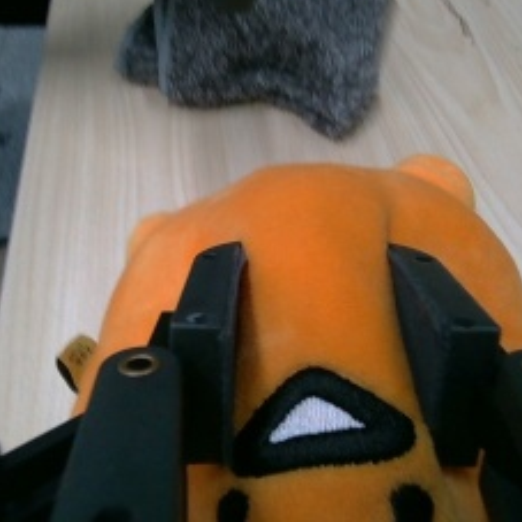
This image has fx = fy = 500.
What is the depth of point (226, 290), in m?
0.080
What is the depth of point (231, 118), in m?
0.270
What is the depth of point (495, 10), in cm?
31.7
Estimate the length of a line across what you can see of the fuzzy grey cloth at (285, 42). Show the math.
True size ≈ 14.0 cm
Edge pixels: (135, 21), (379, 56)
Size in the image = sqrt((379 - 135)^2 + (56 - 21)^2) = 246 px
